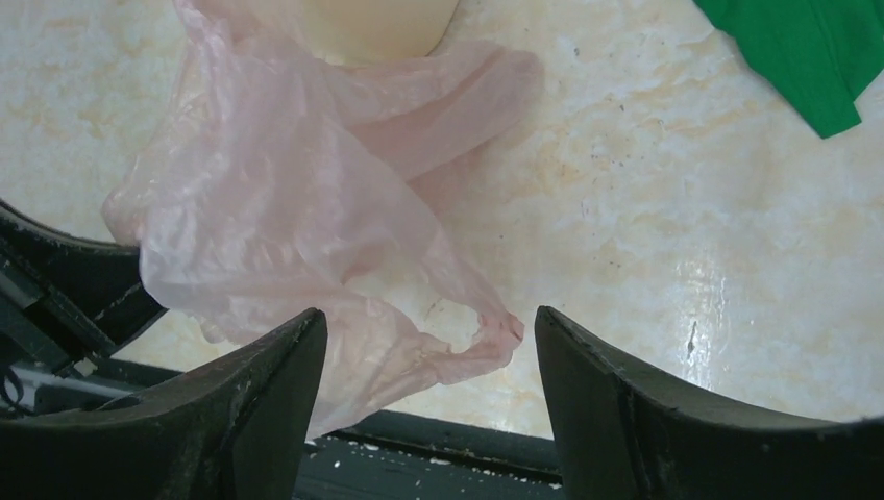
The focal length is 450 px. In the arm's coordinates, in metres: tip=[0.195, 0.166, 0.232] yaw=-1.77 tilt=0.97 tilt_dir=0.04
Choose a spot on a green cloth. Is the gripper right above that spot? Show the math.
Green cloth: pixel (808, 41)
Going straight down, the gripper lands at: (523, 294)
Error right in the picture: about 0.186 m
Error up in the picture: about 0.165 m
Picture right, in the arm's axes = (cos(yaw), sin(yaw)) = (cos(-1.77), sin(-1.77)) = (-0.198, -0.980)
Picture up, in the arm's axes = (-sin(yaw), cos(yaw)) = (0.980, -0.198)
Move = error right * picture right + error up * picture up = 0.186 * (-0.198, -0.980) + 0.165 * (0.980, -0.198) = (0.125, -0.215) m
New position = tip + move = (0.195, 0.166) + (0.125, -0.215) = (0.320, -0.049) m
Distance to move = sqrt(0.125^2 + (-0.215)^2) = 0.249 m
Lined up (within 0.02 m)? 0.249 >= 0.02, so no
